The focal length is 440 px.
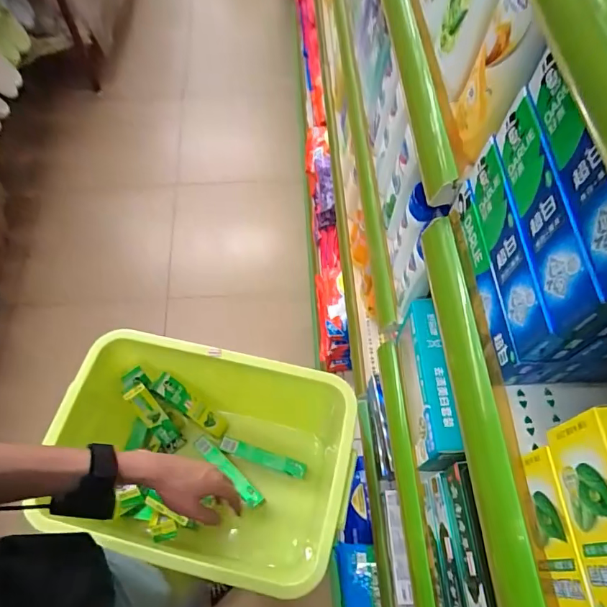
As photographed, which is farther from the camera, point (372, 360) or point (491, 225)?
point (372, 360)

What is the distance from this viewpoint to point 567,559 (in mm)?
279

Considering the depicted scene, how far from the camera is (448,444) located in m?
0.530

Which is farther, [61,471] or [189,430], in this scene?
[189,430]

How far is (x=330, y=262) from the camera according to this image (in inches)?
59.87

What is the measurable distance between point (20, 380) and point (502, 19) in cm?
180.9

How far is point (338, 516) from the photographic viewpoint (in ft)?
2.178

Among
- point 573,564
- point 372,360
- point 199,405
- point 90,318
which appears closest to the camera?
point 573,564

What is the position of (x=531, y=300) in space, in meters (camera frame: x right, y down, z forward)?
(0.174, 0.002, 0.350)

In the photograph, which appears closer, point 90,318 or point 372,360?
point 372,360

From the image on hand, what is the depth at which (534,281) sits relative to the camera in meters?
0.348

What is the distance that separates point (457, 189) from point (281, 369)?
43.7cm

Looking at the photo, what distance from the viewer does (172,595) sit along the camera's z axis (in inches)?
23.47

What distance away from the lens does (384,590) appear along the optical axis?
909 millimetres

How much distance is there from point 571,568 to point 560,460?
0.072 meters

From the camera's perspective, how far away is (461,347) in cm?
54.6

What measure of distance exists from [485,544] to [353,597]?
0.660 metres

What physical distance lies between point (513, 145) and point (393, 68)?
18.50 inches

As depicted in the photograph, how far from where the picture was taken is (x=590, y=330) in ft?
1.003

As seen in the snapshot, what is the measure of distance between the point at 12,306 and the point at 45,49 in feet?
4.219

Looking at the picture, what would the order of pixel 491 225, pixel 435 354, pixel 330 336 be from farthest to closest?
pixel 330 336, pixel 435 354, pixel 491 225

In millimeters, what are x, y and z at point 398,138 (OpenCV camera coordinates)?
(142, -242, 734)

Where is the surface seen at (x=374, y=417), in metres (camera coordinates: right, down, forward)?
(0.143, 0.237, 0.873)
